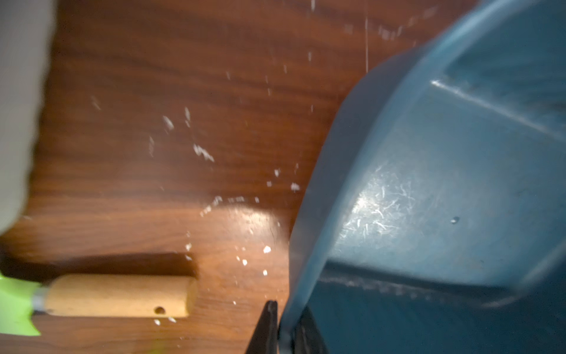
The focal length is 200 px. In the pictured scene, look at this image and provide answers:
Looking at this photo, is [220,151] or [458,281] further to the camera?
[458,281]

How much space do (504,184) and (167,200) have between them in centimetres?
22.1

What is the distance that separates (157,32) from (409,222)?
17.8 cm

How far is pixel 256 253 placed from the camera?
14.1 cm

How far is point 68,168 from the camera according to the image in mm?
102

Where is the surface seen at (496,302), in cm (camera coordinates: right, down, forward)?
(19.0, 9.8, 17.5)

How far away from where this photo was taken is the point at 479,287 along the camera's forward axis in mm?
171

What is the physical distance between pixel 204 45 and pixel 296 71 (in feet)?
0.148

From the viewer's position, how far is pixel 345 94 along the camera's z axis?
0.360ft

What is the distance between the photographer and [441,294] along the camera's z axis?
0.168 m

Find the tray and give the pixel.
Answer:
(309, 242)

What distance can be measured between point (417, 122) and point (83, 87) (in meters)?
0.169

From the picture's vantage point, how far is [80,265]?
12.4cm

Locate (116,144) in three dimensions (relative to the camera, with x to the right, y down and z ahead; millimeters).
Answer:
(-85, -19, 101)

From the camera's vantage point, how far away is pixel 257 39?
94 millimetres

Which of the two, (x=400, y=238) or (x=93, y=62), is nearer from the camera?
(x=93, y=62)

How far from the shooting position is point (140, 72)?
0.092 m

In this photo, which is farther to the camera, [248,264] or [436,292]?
[436,292]
